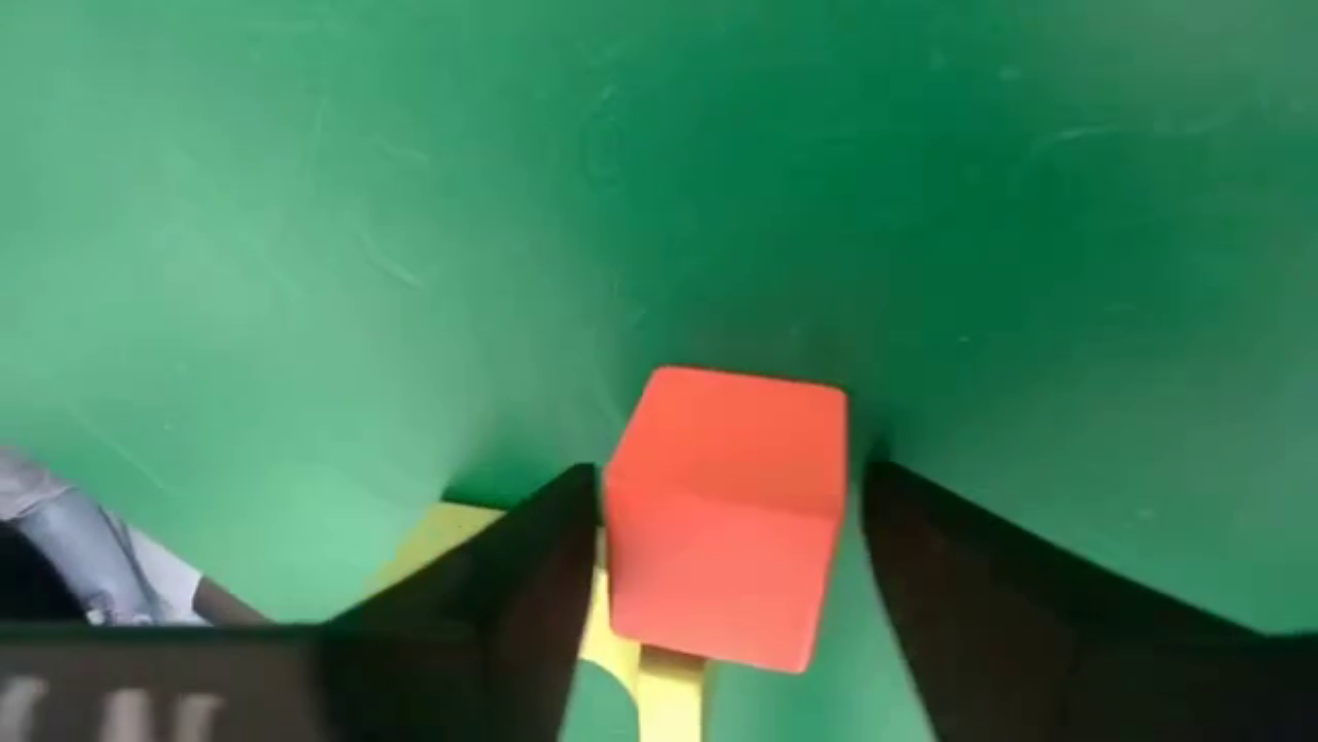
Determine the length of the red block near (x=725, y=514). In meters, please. 0.042 meters.
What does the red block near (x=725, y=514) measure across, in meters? Probably around 0.029 meters.
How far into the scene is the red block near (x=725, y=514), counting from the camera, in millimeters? Somewhere near 81 millimeters.
